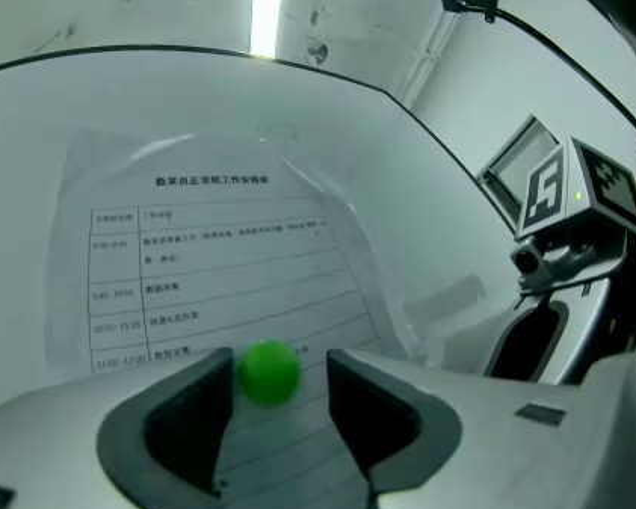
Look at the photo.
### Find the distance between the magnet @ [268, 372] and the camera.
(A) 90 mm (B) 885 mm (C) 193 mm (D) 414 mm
(A) 90 mm

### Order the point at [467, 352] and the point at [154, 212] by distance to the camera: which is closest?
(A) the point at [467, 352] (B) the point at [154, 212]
(B) the point at [154, 212]

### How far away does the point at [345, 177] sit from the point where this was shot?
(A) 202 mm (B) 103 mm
(A) 202 mm

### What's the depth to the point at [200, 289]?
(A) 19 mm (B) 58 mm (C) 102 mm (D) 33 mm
(C) 102 mm

